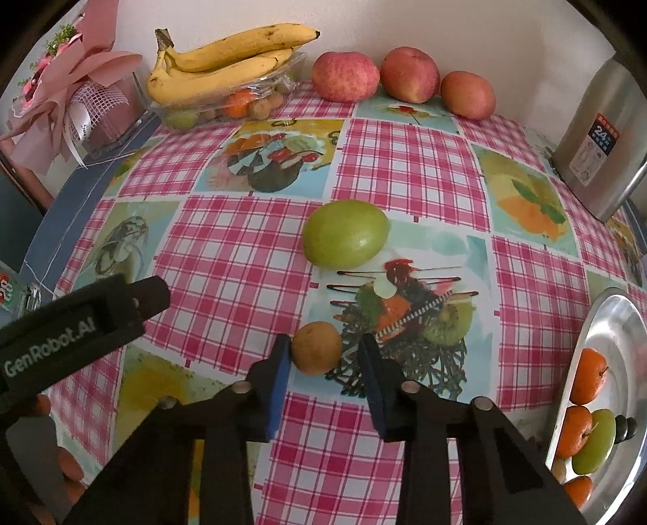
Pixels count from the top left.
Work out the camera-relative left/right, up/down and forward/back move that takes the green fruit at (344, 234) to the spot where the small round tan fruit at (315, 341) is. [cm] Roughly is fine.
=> Left by 1 cm, down by 5 cm, back by 1 cm.
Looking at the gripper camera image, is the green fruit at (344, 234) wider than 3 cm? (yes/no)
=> Yes.
